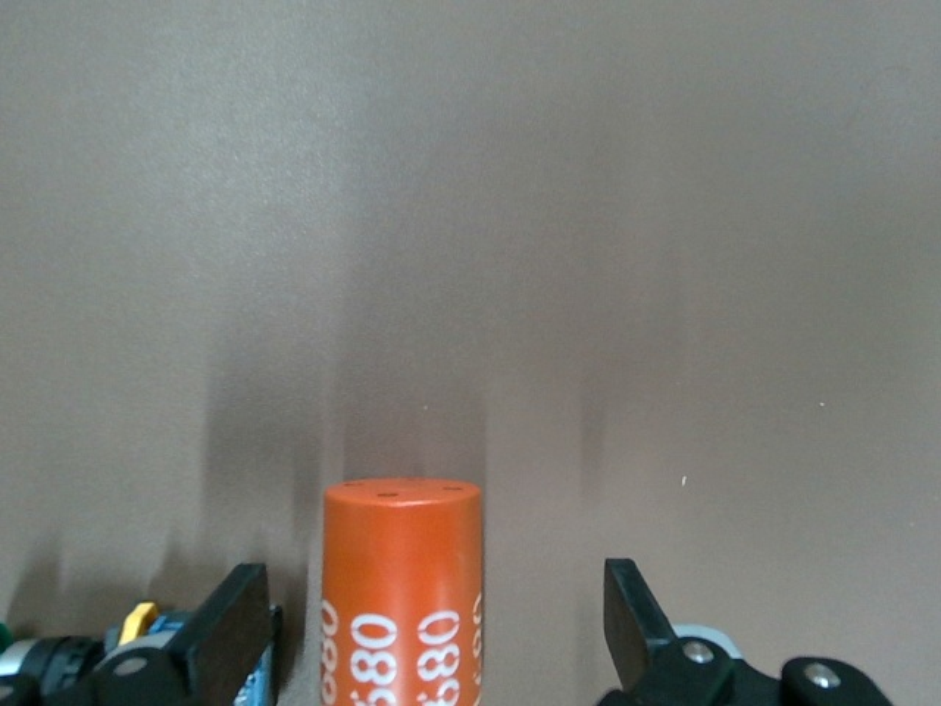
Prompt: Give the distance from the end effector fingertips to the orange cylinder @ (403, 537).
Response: Roughly 1 inch.

